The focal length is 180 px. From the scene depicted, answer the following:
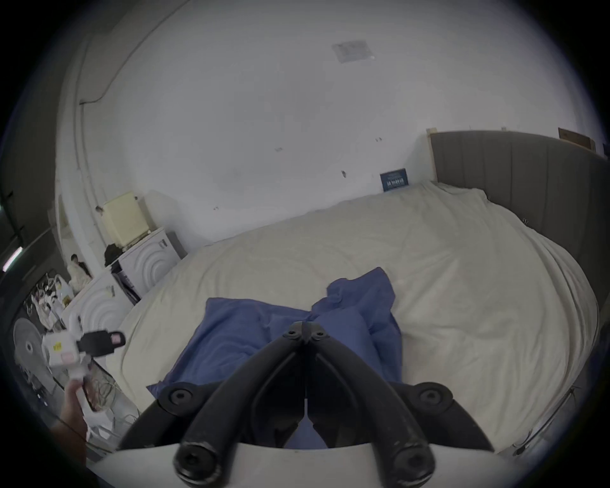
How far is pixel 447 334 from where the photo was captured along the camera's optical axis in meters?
0.24

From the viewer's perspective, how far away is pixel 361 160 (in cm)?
98.9

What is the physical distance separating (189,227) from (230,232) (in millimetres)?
452

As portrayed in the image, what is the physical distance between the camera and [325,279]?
51.8cm

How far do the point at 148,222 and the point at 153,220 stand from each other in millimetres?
65

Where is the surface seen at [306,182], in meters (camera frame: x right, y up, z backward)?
(0.007, 0.390, -1.097)

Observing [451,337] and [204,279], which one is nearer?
[451,337]

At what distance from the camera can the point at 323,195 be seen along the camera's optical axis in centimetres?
112.3

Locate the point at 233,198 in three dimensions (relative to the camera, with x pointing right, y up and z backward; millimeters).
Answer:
(-513, 330, -1205)

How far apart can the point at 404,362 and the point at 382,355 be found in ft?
0.14

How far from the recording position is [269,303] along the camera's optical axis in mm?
504

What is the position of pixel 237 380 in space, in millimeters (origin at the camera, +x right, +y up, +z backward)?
(-25, -51, -53)

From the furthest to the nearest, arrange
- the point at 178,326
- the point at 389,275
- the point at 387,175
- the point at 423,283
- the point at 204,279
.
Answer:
the point at 387,175 → the point at 204,279 → the point at 178,326 → the point at 389,275 → the point at 423,283

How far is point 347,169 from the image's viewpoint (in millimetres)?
1027

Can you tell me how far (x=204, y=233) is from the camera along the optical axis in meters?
1.39

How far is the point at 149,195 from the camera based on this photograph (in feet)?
4.23

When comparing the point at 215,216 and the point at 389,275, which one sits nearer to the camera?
the point at 389,275

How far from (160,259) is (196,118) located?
115.9cm

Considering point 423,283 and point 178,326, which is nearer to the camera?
point 423,283

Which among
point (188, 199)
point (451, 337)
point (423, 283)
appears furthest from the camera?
point (188, 199)

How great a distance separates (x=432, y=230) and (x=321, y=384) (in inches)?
24.44

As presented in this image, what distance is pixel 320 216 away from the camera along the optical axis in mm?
1009

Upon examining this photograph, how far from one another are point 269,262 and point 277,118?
0.86 meters
